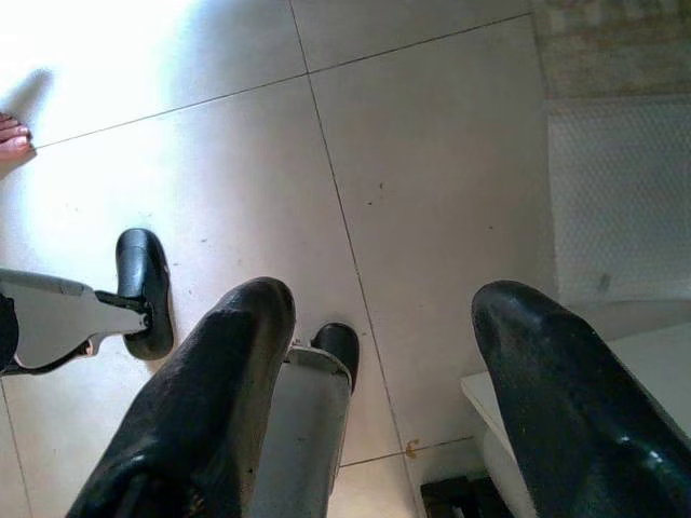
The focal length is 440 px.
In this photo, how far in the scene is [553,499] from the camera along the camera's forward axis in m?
0.068

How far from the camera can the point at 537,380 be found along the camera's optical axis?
0.236 ft

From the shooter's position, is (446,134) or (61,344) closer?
(61,344)

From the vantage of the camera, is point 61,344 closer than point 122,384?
Yes

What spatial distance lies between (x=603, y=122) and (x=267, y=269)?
520 millimetres

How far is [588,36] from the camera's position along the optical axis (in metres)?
0.608

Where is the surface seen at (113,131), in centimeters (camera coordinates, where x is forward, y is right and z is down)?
(64.1, -34.4, -18.6)

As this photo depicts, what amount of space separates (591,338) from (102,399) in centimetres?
74.1

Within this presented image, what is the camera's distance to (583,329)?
7.3 centimetres

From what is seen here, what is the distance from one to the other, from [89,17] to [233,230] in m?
0.380

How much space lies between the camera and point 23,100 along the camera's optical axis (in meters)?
0.646

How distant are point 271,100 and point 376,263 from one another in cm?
27.8

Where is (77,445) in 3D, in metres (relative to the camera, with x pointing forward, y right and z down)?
(0.659, -0.409, 0.285)

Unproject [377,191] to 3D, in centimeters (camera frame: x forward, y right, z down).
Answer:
(62.1, 4.4, -9.3)

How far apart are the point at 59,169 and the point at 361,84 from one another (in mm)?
464

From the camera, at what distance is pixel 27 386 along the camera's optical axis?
0.660 metres

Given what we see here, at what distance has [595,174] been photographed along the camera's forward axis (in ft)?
2.007

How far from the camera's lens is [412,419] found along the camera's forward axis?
25.24 inches

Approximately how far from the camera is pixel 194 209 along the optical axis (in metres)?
0.638

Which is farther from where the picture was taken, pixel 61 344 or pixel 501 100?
pixel 501 100

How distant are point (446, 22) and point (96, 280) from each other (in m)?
0.632
